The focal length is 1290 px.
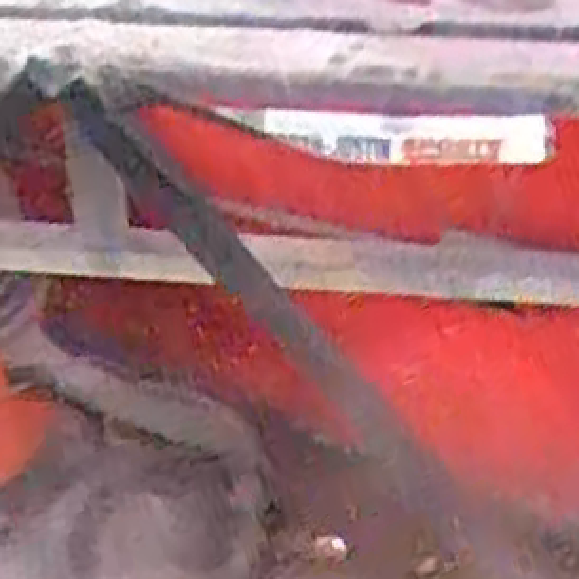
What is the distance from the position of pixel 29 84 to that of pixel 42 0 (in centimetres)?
11.3

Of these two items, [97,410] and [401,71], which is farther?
[97,410]

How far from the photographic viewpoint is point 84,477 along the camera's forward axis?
5.486 ft

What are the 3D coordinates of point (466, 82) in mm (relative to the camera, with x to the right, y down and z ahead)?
(114, -134, 849)

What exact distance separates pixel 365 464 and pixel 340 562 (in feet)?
0.439

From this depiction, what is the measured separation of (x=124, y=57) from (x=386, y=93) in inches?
6.88

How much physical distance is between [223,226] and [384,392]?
0.351 metres

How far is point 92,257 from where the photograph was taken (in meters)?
1.322

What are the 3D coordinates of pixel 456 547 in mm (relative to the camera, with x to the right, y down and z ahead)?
(211, 328, 1629)

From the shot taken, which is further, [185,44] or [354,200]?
[354,200]

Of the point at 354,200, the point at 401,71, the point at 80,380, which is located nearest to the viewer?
the point at 401,71

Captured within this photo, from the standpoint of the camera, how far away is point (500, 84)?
0.845 metres

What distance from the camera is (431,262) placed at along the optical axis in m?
1.388

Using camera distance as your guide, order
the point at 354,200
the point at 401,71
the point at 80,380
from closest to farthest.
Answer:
1. the point at 401,71
2. the point at 354,200
3. the point at 80,380

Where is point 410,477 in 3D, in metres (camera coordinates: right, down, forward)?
(0.154, 0.238, 1.629)

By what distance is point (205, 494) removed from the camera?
1604 mm

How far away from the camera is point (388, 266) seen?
1.384m

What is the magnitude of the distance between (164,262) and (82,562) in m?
0.436

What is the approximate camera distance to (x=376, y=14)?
35.75 inches

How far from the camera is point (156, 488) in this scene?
1.623 m

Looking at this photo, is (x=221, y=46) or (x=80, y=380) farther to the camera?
(x=80, y=380)

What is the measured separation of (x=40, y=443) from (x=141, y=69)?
907mm

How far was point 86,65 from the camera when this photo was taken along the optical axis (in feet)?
2.837
